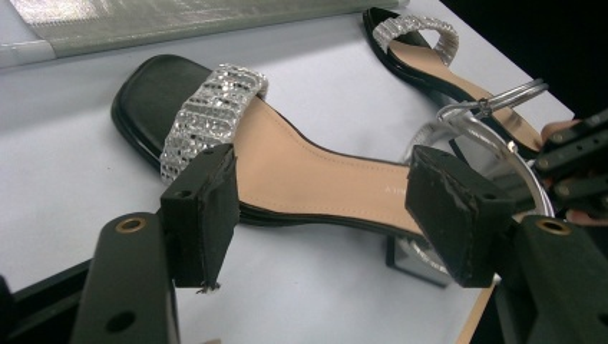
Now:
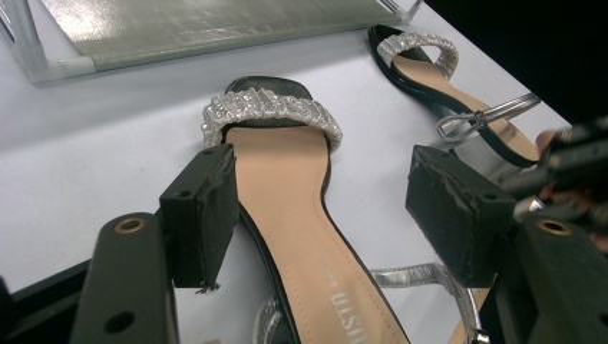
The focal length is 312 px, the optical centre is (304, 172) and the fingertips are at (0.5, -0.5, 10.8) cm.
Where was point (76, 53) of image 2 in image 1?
[32, 37]
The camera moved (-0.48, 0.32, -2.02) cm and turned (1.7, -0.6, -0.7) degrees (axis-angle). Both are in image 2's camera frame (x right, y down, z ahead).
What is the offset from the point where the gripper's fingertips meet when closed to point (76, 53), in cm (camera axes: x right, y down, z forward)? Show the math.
Match in image 1: (32, 37)
Lens distortion: small
Without the rotation = (32, 37) rotated by (-1.7, 0.6, 0.7) degrees = (43, 46)
Parallax in x = 43 − 76 = -33 px
Pixels from centre = 43 − 304 = -261 px
Depth = (focal length × move right − pixels from centre × move ahead) ÷ parallax = (312 × (-0.48) − (-261) × (-2.02)) ÷ (-33) = (-149.76 − 527.22) ÷ (-33) = -676.98 ÷ (-33) = 20.5 cm
Right of the camera = (x − centre x) × depth ÷ focal length = (76 − 304) × 20.5 ÷ 312 = -15.0 cm
Down from the camera = (y − centre y) × depth ÷ focal length = (53 − 172) × 20.5 ÷ 312 = -7.8 cm
Offset = (right, down, depth) − fingertips = (-15.0, -7.8, 20.5) − (0.5, -0.5, 10.8) = (-15.5, -7.3, 9.7) cm
Is that point where the fingertips would close? no
